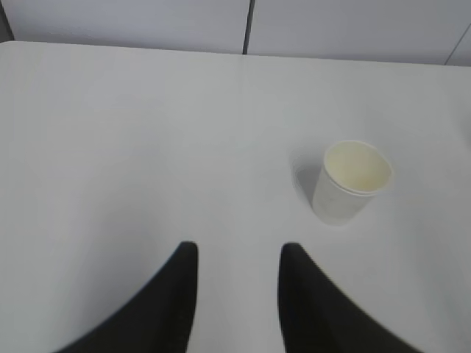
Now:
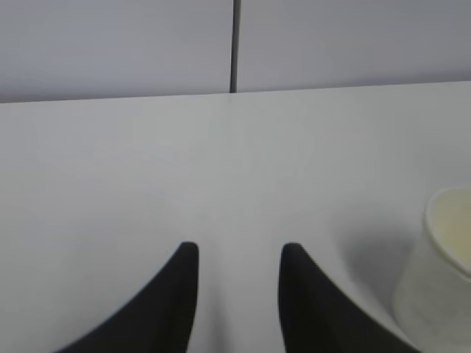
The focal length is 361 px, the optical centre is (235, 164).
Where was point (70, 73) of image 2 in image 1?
[135, 26]
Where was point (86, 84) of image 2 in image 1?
[145, 35]
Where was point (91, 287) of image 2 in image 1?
[156, 170]
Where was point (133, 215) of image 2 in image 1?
[177, 135]
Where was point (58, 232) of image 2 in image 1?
[136, 139]
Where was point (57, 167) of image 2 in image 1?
[131, 97]
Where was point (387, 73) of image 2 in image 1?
[370, 49]
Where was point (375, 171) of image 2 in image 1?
[332, 125]
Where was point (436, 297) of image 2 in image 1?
[325, 194]
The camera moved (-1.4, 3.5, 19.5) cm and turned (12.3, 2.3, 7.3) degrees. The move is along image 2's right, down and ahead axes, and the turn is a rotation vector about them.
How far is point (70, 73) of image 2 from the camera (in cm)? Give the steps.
In image 1: (135, 26)
Lens distortion: small
Without the rotation = (135, 26) rotated by (-12.3, -2.3, -7.3) degrees = (114, 122)
Parallax in y = 122 - 73 = 49 px
Pixels from centre = 122 - 164 = -42 px
Depth = (focal length * move down - pixels from centre * move ahead) / parallax = (361 * 3.5 - (-42) * 19.5) / 49 = (1263.5 - (-819)) / 49 = 2082.5 / 49 = 42.5 cm
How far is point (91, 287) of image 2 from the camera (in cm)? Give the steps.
In image 1: (156, 170)
Lens distortion: small
Without the rotation = (156, 170) rotated by (-12.3, -2.3, -7.3) degrees = (145, 261)
Parallax in x = 145 - 91 = 54 px
Pixels from centre = 145 - 235 = -90 px
Depth = (focal length * move right - pixels from centre * move ahead) / parallax = (361 * (-1.4) - (-90) * 19.5) / 54 = (-505.4 - (-1755)) / 54 = 1249.6 / 54 = 23.1 cm
